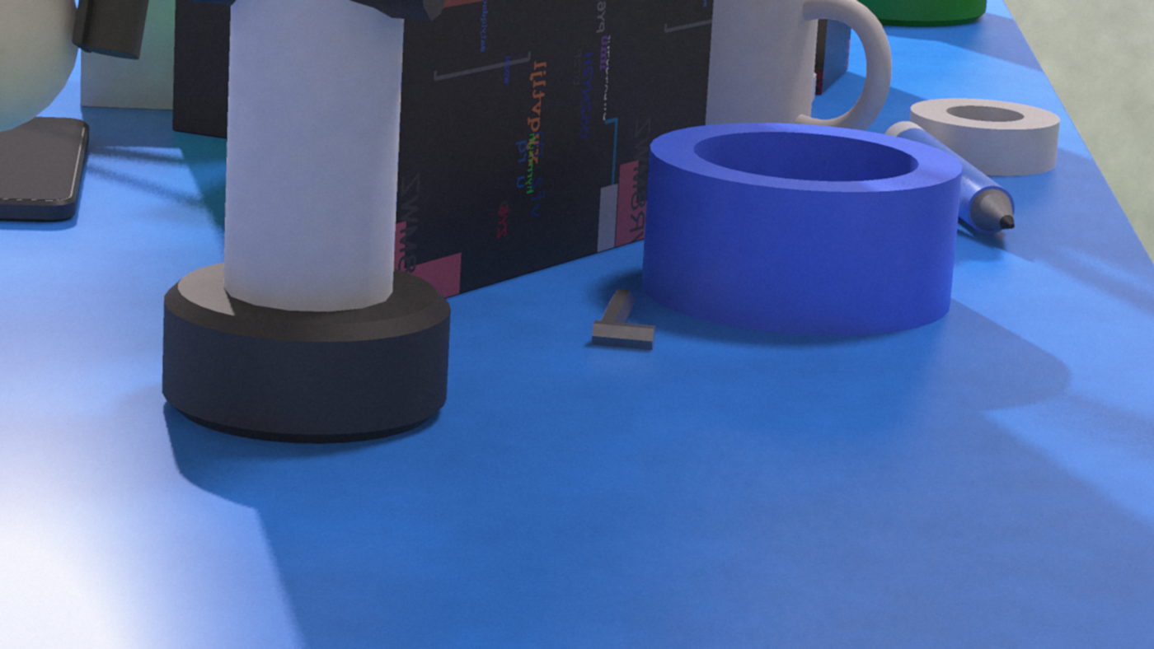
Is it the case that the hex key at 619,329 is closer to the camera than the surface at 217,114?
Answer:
Yes.
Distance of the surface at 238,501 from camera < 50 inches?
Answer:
Yes.
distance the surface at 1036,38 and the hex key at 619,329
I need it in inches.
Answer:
135.3 inches.
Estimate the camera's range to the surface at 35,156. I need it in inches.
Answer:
47.6 inches.
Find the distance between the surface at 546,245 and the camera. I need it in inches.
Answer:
44.0 inches.
